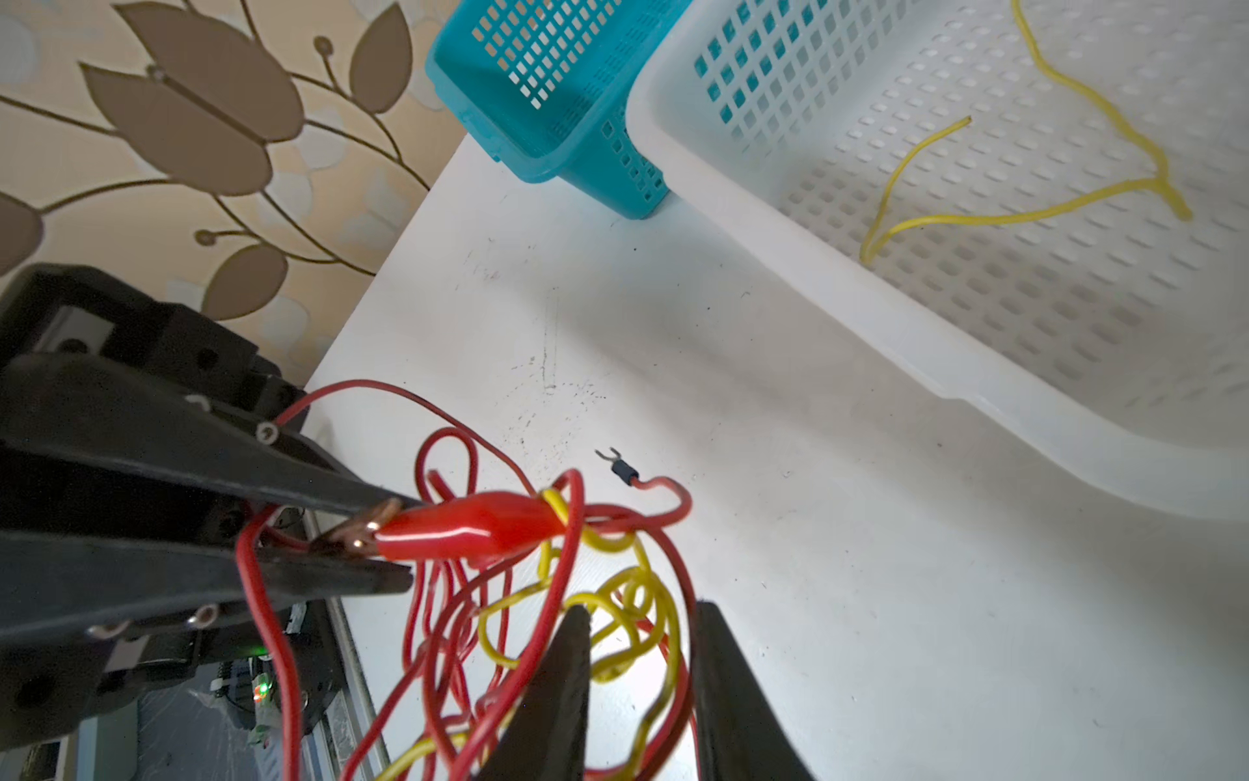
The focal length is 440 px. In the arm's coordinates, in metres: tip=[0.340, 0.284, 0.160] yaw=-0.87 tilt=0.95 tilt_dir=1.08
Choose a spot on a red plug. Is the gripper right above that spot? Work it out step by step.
Red plug: at (483, 527)
Going straight down, the gripper lands at: (775, 595)
Error right in the picture: about -0.020 m
Error up in the picture: about 0.018 m
Picture right, in the arm's axes = (cos(yaw), sin(yaw)) = (cos(-0.87), sin(-0.87)) = (0.645, -0.764)
Picture up, in the arm's axes = (-sin(yaw), cos(yaw)) = (0.764, 0.645)
Move = error right * picture right + error up * picture up = -0.020 * (0.645, -0.764) + 0.018 * (0.764, 0.645) = (0.001, 0.027) m
Goal = tip + move = (0.340, 0.284) + (0.001, 0.027) = (0.341, 0.311) m
Length of the move = sqrt(0.001^2 + 0.027^2) = 0.027 m
Lined up (within 0.02 m)? 0.027 >= 0.02, so no
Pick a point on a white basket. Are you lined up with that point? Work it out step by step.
White basket: at (1077, 321)
Going straight down, the gripper lands at: (775, 595)
Error right in the picture: about 0.142 m
Error up in the picture: about 0.102 m
Picture right, in the arm's axes = (cos(yaw), sin(yaw)) = (cos(-0.87), sin(-0.87)) = (0.645, -0.764)
Picture up, in the arm's axes = (-sin(yaw), cos(yaw)) = (0.764, 0.645)
Move = error right * picture right + error up * picture up = 0.142 * (0.645, -0.764) + 0.102 * (0.764, 0.645) = (0.170, -0.043) m
Goal = tip + move = (0.340, 0.284) + (0.170, -0.043) = (0.510, 0.241) m
Length of the move = sqrt(0.170^2 + (-0.043)^2) = 0.175 m
Lined up (within 0.02 m)? 0.175 >= 0.02, so no
